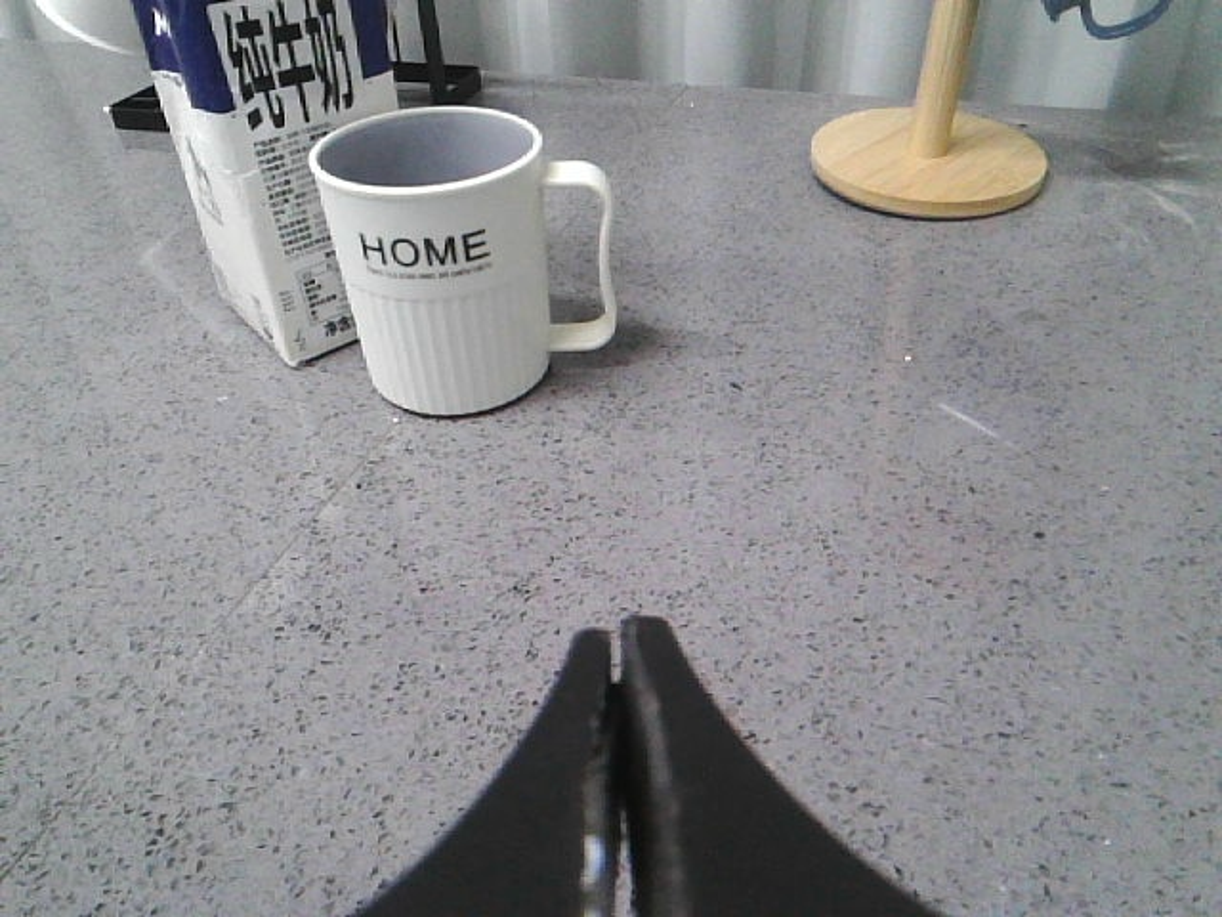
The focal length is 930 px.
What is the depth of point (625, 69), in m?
0.69
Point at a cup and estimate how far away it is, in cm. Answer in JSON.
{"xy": [430, 191], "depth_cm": 28.8}
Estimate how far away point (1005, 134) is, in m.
0.52
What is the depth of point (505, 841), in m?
0.07
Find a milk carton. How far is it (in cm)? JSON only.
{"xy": [256, 77], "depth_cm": 32.3}
